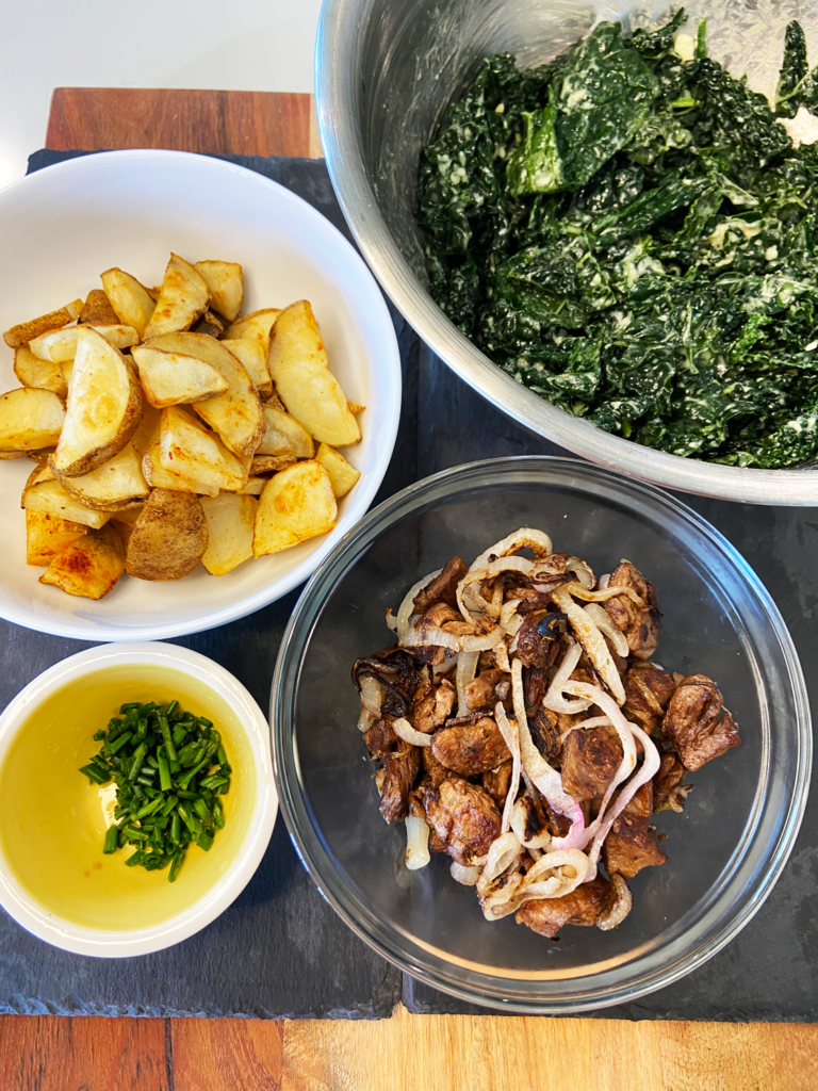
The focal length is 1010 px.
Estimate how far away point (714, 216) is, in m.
0.401
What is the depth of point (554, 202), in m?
0.413
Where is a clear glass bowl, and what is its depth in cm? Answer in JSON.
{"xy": [693, 640], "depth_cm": 43.3}
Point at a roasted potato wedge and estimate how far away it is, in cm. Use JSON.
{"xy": [96, 407], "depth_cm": 37.0}
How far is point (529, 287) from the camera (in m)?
0.409
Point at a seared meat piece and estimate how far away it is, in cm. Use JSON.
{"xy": [699, 722], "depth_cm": 39.1}
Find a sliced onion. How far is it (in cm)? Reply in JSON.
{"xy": [516, 762], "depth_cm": 38.7}
